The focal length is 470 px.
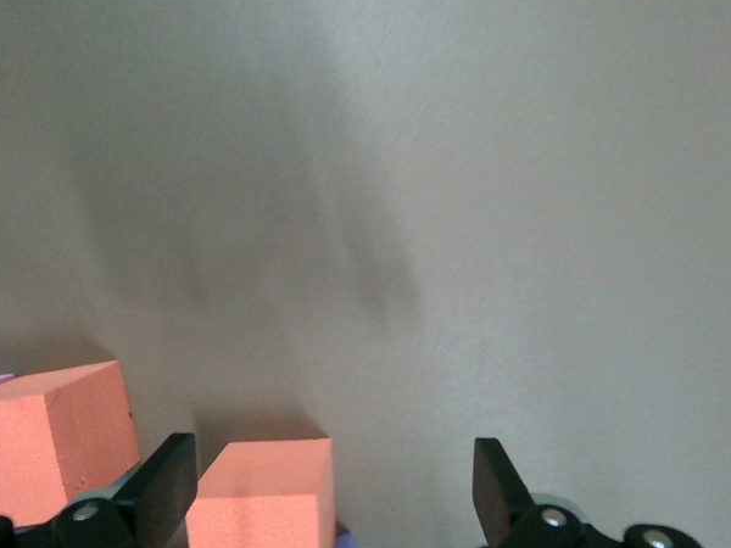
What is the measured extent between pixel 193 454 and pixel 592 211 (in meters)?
0.226

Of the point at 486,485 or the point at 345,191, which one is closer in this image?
the point at 486,485

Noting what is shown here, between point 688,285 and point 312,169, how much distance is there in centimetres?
21.4

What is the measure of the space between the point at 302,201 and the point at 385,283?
0.063 meters

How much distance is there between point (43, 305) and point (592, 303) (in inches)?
11.99

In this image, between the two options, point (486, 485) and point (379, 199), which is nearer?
point (486, 485)

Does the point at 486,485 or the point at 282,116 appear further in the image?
the point at 282,116

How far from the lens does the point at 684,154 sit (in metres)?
0.252

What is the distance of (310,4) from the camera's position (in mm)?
251

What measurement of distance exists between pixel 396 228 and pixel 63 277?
0.186 m

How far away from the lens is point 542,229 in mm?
255

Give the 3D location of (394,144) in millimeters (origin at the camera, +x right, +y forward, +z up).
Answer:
(15, 254, 69)

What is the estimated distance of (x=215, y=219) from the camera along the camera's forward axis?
0.846 ft

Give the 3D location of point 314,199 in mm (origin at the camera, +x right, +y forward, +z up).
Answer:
(-27, 256, 40)

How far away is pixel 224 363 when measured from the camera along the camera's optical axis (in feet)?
0.857

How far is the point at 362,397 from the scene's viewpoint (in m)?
0.262

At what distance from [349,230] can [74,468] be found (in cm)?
17.3

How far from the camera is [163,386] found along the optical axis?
262 millimetres

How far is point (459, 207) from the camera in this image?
0.256 m

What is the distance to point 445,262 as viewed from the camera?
0.257 metres

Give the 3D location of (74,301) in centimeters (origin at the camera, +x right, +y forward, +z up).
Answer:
(-16.2, 26.1, -1.5)
